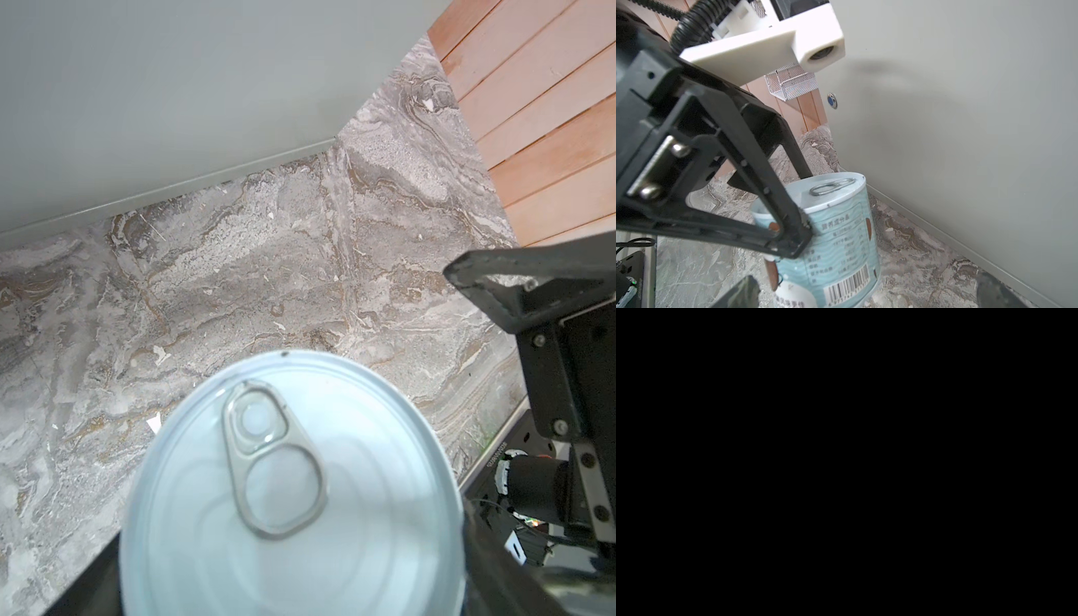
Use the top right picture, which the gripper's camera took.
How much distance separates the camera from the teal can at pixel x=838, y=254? The camera is 12.2 cm from the teal can at pixel x=838, y=254.
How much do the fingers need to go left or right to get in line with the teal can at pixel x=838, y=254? My estimate is 1.4 cm to the left.
